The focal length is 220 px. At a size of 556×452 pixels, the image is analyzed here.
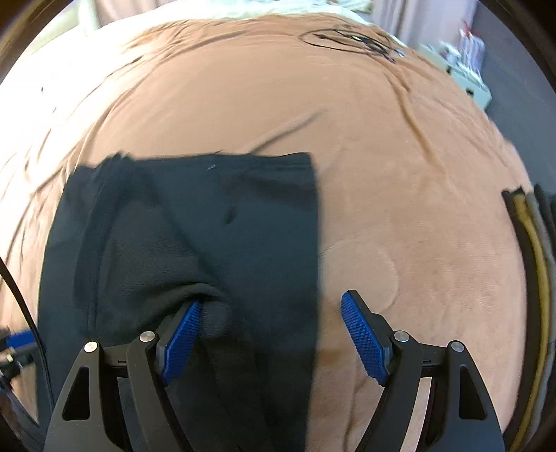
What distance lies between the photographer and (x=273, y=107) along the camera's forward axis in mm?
222

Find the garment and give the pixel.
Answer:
(212, 223)

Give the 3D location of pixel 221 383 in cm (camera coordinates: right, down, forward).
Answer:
(-3.5, 9.7, 10.6)

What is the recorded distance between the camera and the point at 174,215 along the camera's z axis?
5.86 inches

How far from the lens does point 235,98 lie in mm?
230

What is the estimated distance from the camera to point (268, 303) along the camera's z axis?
0.131m

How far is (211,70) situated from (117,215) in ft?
0.839

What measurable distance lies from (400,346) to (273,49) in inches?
16.82

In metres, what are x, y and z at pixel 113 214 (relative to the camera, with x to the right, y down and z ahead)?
(-0.139, -0.011, 0.147)

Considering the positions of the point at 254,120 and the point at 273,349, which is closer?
the point at 273,349

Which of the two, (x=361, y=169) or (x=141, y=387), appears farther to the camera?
(x=361, y=169)

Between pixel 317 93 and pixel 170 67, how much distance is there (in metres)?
0.266

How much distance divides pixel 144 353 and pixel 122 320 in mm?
78

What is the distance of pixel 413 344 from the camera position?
66 millimetres

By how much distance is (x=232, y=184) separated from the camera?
16.7cm

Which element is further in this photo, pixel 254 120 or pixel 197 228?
pixel 254 120

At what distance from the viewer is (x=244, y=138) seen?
0.200m

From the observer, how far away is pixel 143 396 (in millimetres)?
41
